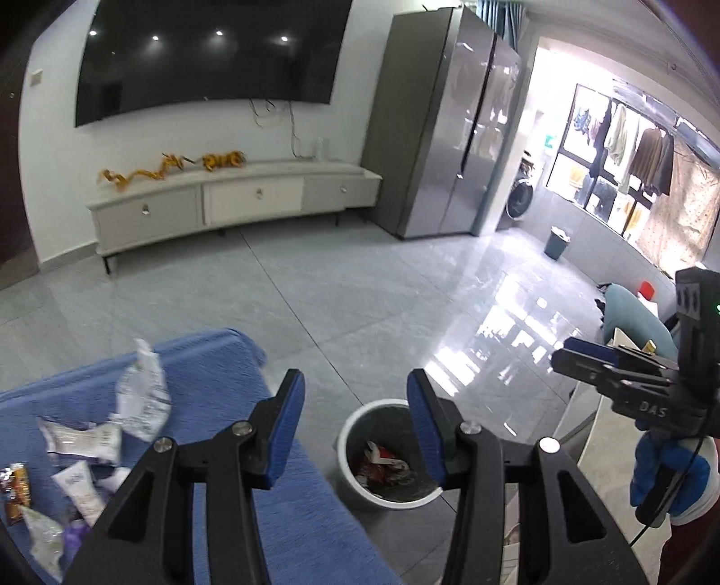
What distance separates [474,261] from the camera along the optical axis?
1934 millimetres

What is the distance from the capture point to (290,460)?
26.2 cm

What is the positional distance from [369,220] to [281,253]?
0.869m

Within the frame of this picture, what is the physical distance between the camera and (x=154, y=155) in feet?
3.420

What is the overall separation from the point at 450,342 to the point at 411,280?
0.473 meters

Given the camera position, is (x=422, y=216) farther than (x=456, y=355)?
Yes

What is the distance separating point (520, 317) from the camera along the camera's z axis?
1.477 meters

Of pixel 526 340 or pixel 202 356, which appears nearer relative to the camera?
pixel 202 356

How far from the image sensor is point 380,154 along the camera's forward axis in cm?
176.0

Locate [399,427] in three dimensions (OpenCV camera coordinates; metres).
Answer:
(0.105, 0.299, 0.615)

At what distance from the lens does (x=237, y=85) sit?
1.050 m

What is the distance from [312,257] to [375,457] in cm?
114.7

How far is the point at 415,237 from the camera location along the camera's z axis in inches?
76.03

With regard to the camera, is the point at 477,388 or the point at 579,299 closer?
the point at 477,388

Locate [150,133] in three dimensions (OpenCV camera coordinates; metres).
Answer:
(-1.095, -0.906, 0.952)

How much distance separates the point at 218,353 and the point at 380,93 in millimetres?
2009

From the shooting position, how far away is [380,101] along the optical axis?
1.574 metres

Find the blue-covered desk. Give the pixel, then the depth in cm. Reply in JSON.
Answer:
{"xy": [216, 360], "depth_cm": 33.8}
